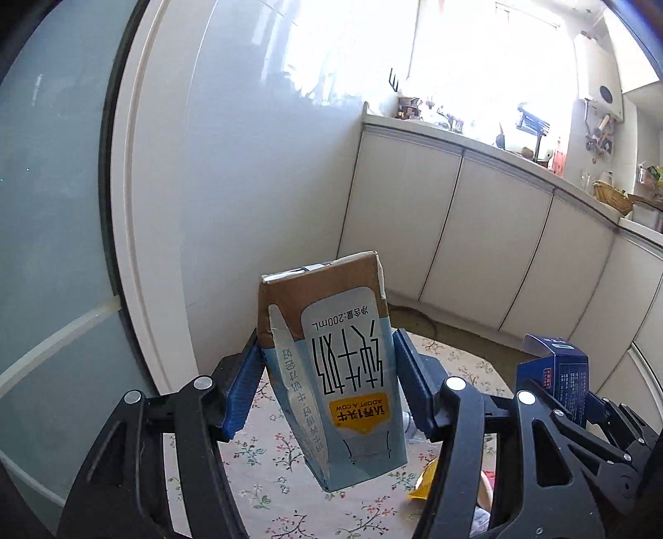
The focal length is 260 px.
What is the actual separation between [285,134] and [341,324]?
53.6cm

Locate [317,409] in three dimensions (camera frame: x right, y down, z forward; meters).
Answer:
(-0.006, 0.060, 0.100)

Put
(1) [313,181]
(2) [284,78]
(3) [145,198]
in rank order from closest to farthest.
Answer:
1. (3) [145,198]
2. (2) [284,78]
3. (1) [313,181]

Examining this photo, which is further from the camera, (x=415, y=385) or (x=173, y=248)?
(x=173, y=248)

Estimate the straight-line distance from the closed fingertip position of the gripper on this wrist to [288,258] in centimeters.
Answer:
61.7

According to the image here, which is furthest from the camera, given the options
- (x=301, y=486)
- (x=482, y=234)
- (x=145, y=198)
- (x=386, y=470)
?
(x=482, y=234)

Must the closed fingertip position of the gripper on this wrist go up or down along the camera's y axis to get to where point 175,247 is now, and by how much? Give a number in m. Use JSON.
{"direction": "up", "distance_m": 0.060}

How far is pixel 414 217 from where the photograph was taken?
0.923m

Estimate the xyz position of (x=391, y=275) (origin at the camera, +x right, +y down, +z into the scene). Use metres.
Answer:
(0.250, 0.016, 1.048)

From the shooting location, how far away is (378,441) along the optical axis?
0.340ft

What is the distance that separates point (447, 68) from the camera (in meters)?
1.100

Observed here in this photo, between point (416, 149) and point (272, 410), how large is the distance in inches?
36.08

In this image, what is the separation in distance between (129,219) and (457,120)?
159.5 cm

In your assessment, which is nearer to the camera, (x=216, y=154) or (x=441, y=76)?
(x=216, y=154)

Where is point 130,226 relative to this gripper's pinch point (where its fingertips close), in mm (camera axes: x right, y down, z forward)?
(-180, -75, 45)

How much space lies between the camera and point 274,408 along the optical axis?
32.0cm

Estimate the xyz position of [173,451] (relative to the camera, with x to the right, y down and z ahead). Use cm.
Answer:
(-19.5, 22.2, 21.1)

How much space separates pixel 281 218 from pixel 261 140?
0.216 meters

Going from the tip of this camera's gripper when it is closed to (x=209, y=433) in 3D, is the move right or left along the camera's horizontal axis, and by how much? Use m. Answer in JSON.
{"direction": "left", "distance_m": 0.034}

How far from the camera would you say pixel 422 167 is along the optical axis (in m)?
0.846

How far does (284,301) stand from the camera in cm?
9.6

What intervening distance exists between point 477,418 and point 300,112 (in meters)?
0.636

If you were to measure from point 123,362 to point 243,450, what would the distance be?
0.180m

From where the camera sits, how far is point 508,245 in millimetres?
798

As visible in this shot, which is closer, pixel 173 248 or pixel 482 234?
pixel 173 248

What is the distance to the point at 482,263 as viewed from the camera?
2.845 ft

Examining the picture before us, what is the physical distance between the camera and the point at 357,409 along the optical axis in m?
0.103
